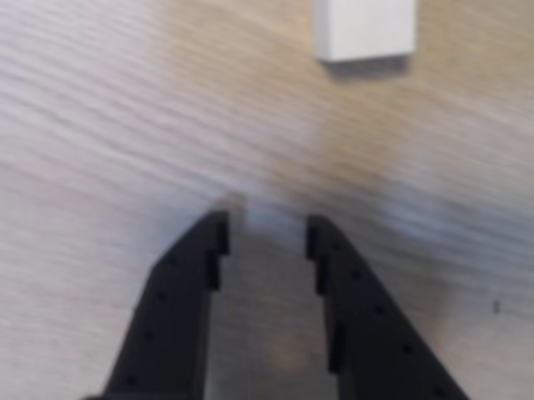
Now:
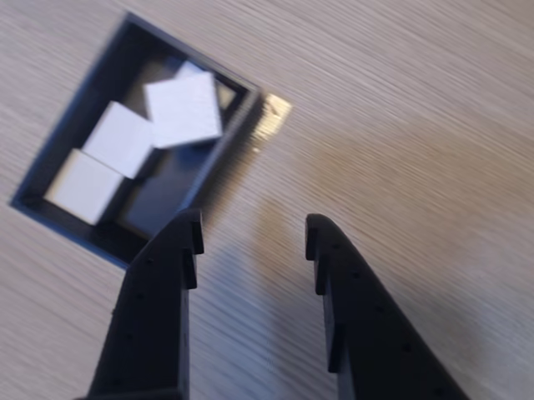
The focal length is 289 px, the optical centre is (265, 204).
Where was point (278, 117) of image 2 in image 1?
out of view
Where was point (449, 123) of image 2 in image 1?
out of view
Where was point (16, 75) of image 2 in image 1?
out of view
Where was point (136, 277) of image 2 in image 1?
on the gripper
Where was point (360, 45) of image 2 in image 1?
out of view
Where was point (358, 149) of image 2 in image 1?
out of view
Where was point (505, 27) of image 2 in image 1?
out of view
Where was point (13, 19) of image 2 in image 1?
out of view
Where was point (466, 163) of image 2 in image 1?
out of view
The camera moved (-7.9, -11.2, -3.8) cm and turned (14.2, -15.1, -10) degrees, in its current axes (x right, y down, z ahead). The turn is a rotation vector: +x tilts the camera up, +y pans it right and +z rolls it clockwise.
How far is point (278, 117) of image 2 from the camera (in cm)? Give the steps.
In image 1: out of view, so can't triangulate
Depth by eye: about 20.0 cm
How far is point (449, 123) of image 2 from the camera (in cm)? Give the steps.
In image 1: out of view, so can't triangulate
Depth by eye: about 19.5 cm
